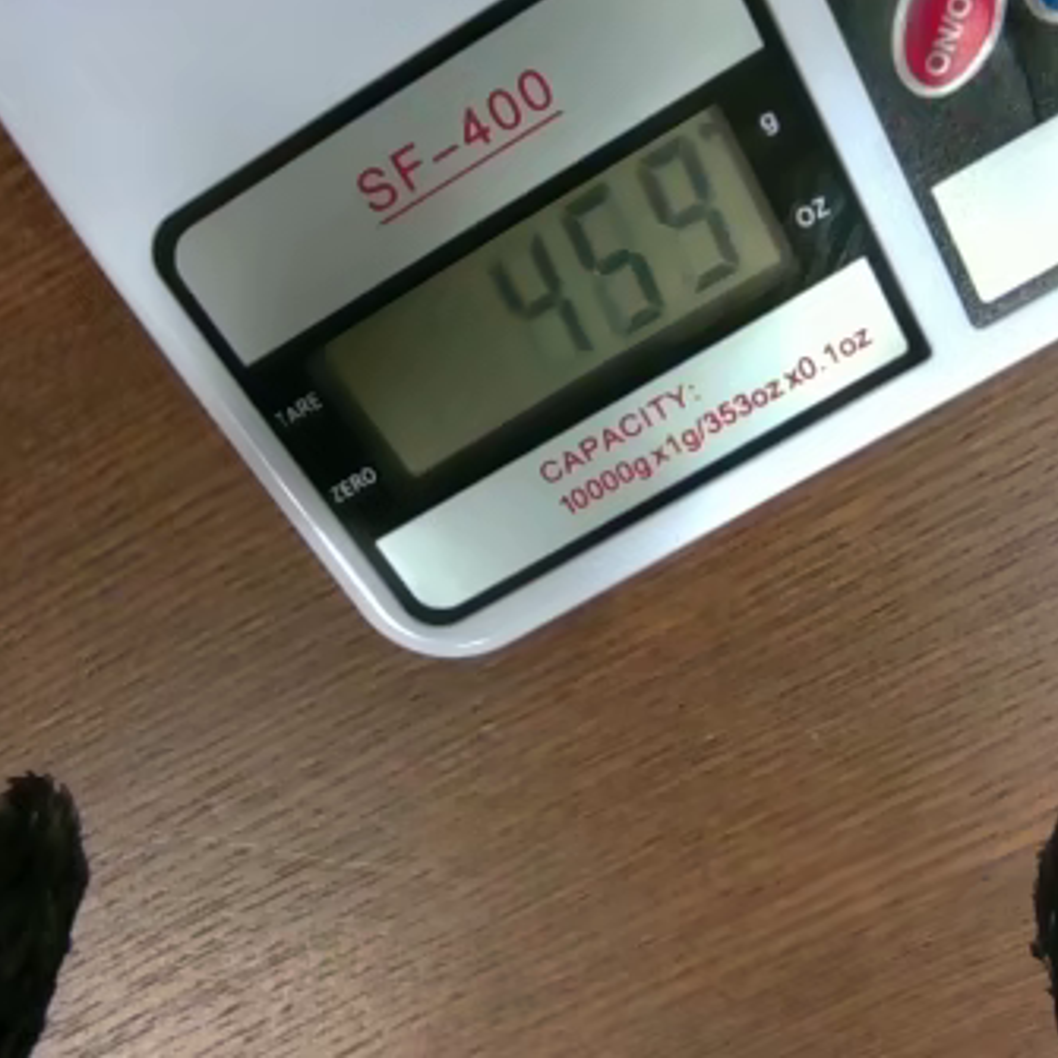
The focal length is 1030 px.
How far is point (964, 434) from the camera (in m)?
0.13
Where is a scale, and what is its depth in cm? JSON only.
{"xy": [573, 206], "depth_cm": 10.9}
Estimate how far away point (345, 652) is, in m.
0.14
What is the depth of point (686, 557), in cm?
13.9
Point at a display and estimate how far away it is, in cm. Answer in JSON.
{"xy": [652, 247], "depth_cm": 11.1}
